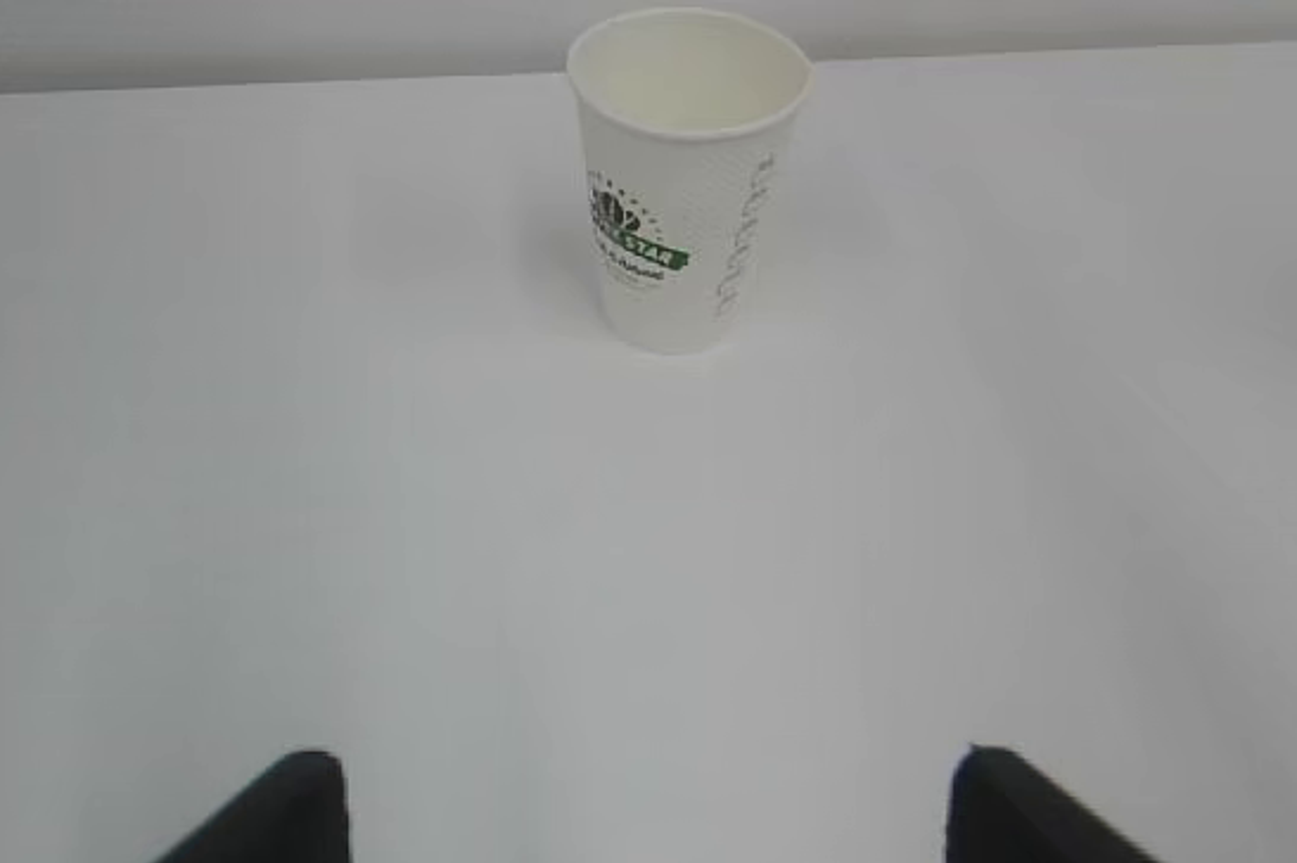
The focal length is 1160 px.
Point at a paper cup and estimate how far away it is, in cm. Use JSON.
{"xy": [688, 179], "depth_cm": 42.3}
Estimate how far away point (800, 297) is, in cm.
53.7
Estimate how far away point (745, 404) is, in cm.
49.4
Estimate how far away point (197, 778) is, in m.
0.377
